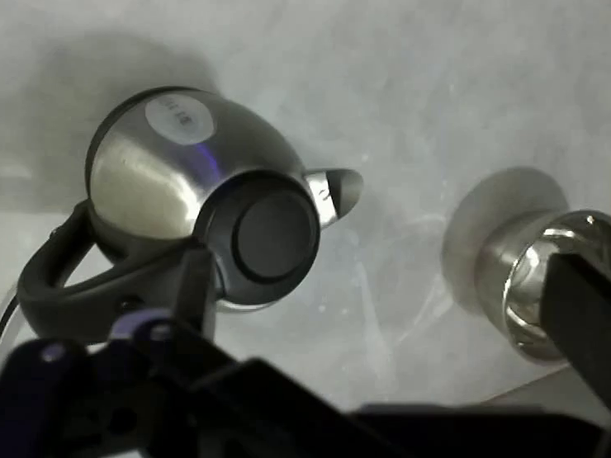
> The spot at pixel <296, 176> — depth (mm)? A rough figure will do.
380 mm
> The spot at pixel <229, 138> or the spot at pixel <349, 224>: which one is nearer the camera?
The spot at pixel <229, 138>
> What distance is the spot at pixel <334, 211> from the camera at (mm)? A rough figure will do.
409 mm
